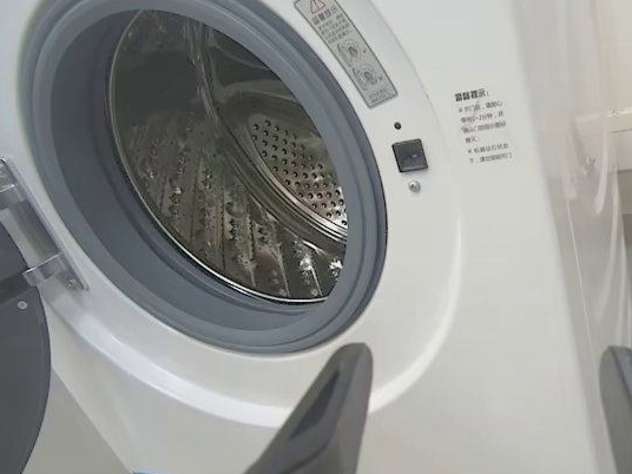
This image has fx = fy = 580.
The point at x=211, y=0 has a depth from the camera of 44.6 cm.
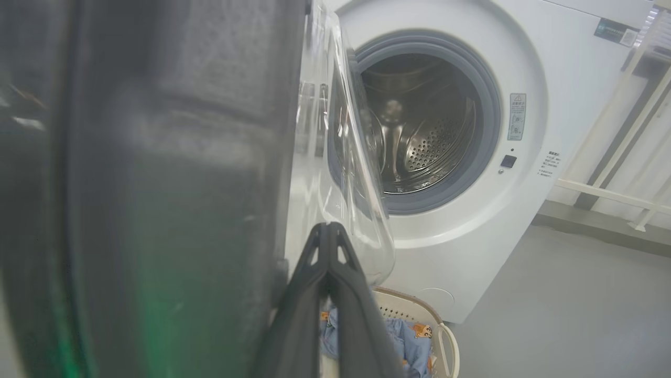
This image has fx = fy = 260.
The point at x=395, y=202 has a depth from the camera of 56.5 cm.
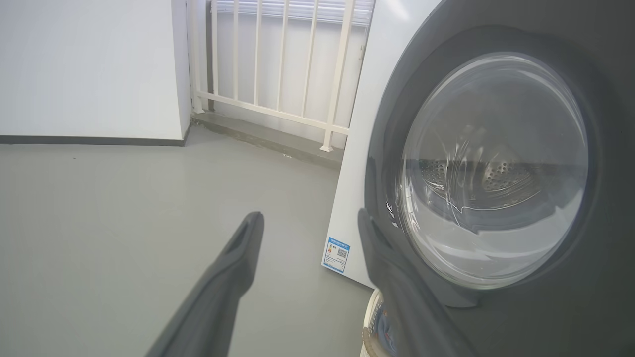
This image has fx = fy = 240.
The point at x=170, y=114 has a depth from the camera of 141.0 cm.
